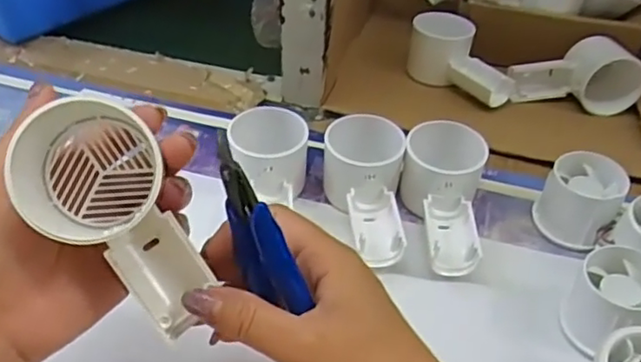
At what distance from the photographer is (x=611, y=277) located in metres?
0.387

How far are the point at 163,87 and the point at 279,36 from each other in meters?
0.131

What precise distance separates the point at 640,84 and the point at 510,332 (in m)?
0.298

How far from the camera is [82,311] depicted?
28.7cm

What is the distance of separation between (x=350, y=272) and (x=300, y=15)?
11.53 inches

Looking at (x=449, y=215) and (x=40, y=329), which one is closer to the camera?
(x=40, y=329)

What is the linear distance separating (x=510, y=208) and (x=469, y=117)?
116 millimetres

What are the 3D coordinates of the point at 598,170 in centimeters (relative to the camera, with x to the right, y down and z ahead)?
(20.4, -0.8, 44.8)

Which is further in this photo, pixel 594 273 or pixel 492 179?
pixel 492 179

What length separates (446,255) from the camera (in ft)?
1.416

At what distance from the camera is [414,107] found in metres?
0.572

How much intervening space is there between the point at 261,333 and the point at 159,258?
68 millimetres

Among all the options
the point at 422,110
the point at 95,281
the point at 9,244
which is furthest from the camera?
the point at 422,110

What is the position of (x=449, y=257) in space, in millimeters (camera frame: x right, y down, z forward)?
(91, 53, 429)

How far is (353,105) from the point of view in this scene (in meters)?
0.561

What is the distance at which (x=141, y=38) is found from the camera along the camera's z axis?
0.693m

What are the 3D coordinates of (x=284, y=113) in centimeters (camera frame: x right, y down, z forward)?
(-2.7, -5.1, 45.9)

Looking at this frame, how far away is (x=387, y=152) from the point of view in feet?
1.496

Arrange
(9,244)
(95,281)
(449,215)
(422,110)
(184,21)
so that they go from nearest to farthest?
1. (9,244)
2. (95,281)
3. (449,215)
4. (422,110)
5. (184,21)

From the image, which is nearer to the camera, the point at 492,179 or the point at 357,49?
the point at 492,179

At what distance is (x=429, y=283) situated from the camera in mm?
422

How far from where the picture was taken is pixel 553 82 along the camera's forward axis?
58.9 centimetres

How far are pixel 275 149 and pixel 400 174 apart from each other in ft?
0.321
